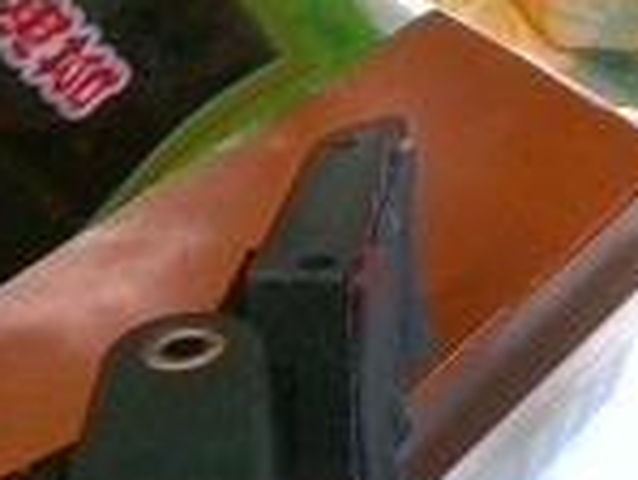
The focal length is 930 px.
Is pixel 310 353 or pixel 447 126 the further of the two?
pixel 447 126

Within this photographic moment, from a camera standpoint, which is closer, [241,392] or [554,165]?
[241,392]

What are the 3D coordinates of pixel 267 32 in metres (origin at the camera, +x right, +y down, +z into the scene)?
(-0.008, -0.036, 0.163)

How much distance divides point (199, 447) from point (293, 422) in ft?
0.049

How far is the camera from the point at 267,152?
0.383 feet

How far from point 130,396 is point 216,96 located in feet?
0.337

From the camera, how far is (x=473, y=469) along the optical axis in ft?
0.410

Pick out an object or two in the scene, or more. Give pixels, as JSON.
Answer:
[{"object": "brown box", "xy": [211, 276]}]

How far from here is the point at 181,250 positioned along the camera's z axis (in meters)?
0.105

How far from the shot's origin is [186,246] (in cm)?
10.5

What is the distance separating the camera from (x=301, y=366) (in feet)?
0.245

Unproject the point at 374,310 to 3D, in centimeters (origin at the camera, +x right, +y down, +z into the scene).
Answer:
(0.5, 0.6, 7.8)

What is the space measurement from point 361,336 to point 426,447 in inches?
1.80

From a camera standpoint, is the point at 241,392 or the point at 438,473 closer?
the point at 241,392

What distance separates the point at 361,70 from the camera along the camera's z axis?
0.140m

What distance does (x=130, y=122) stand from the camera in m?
0.162

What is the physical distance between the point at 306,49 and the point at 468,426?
3.04 inches

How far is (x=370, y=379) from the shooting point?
78 millimetres
